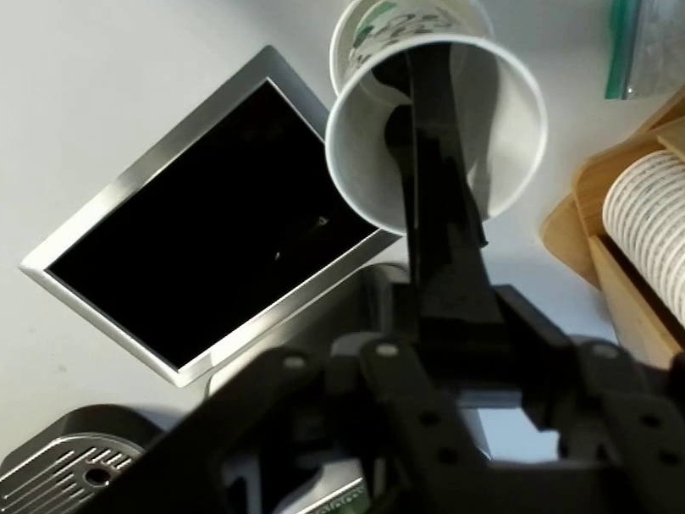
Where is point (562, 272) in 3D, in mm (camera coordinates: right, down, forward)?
(192, 13, 543)

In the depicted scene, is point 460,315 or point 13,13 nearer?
point 460,315

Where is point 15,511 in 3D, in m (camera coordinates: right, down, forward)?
(-0.340, 0.265, 0.643)

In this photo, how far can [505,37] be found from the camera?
0.438 meters

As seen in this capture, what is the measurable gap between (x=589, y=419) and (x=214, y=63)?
1.303 feet

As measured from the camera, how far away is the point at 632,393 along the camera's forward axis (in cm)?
11.0

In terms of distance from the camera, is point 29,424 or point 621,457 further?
point 29,424

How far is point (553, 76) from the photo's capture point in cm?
45.3

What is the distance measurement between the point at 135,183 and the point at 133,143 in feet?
0.110

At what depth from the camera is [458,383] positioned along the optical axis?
5.80 inches

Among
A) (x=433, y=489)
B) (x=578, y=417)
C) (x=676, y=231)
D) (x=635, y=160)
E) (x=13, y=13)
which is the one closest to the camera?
(x=433, y=489)

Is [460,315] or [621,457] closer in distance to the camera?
[621,457]

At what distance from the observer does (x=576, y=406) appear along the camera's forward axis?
0.382 ft

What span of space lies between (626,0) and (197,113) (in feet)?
1.014

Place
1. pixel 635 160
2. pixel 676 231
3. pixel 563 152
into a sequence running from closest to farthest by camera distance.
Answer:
pixel 676 231, pixel 635 160, pixel 563 152

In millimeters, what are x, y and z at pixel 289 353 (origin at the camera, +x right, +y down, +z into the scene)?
(-10, 19, 121)

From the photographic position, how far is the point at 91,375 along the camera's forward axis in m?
0.597

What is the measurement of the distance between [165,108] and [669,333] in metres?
0.378

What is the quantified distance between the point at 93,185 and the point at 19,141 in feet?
0.196

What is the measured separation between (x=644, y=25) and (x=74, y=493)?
0.659 meters

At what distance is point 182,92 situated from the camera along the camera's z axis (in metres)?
0.453

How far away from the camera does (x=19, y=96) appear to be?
449 mm

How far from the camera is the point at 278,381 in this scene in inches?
4.47
